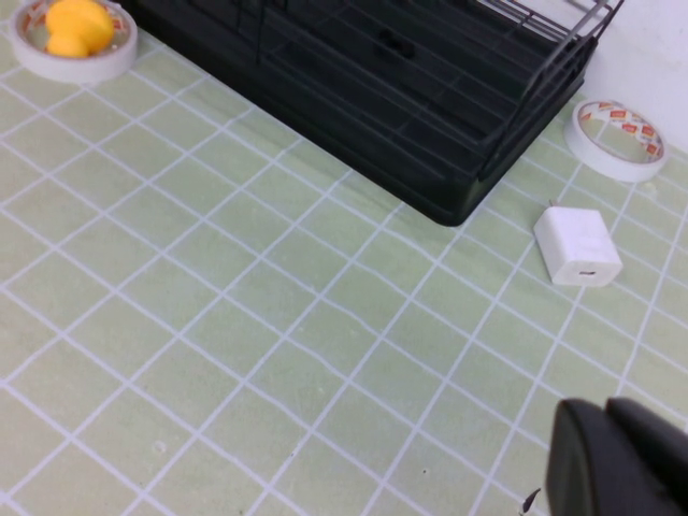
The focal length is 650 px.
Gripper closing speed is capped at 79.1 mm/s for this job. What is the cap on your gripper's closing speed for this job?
My gripper's closing speed is capped at 79.1 mm/s.
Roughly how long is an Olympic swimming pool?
50 metres.
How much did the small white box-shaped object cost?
Can't tell from a photo.
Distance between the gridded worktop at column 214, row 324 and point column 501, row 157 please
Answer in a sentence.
distance from the gridded worktop at column 214, row 324 to point column 501, row 157 is roughly 26.1 centimetres
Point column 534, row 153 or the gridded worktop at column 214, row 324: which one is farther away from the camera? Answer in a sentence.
Of point column 534, row 153 and the gridded worktop at column 214, row 324, the one farther from the camera is point column 534, row 153.
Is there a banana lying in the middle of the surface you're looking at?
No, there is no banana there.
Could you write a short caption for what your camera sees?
A black rack stands on a pale green surface with a white grid, near a small white block and ring-shaped items.
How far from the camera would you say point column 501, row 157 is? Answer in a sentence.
Looking through the camera, point column 501, row 157 is about 50.8 centimetres away.
